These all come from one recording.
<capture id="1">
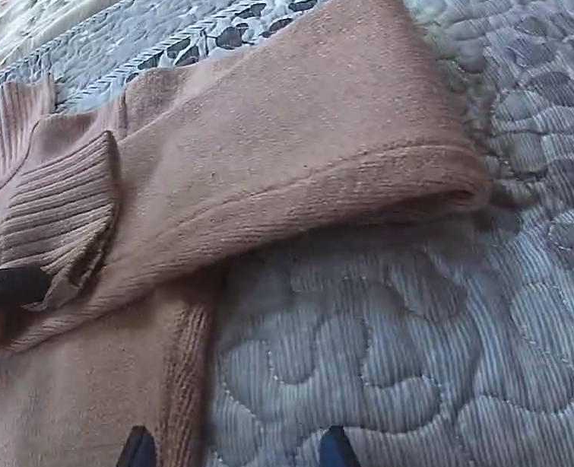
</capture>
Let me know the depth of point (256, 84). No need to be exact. 213 millimetres
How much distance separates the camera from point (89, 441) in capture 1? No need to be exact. 154 millimetres
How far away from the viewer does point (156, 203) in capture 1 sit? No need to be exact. 199 millimetres
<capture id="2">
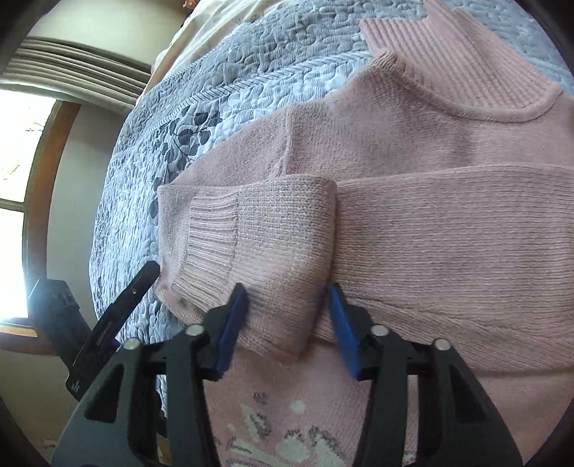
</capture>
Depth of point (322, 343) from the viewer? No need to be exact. 122 millimetres
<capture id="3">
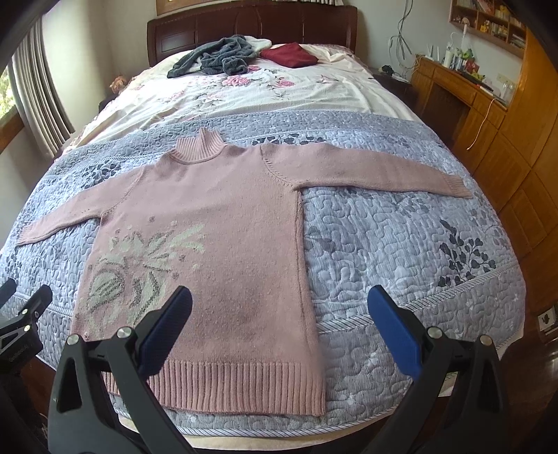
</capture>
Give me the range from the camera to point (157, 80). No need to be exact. 970 millimetres
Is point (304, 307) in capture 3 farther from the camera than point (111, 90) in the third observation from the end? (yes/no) no
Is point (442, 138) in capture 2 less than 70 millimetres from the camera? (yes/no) no
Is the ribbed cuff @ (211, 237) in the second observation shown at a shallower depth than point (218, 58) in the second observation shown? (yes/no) yes
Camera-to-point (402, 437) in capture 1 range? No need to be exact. 124 millimetres
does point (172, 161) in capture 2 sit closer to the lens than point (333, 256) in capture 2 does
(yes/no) no
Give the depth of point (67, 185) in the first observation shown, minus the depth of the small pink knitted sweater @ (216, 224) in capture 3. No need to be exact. -143 millimetres
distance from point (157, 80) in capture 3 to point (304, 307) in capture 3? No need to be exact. 1526 millimetres
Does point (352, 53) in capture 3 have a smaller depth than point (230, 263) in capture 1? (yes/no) no
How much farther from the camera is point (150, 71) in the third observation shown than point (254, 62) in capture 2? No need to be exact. 827 millimetres
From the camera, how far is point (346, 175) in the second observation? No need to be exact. 137 millimetres
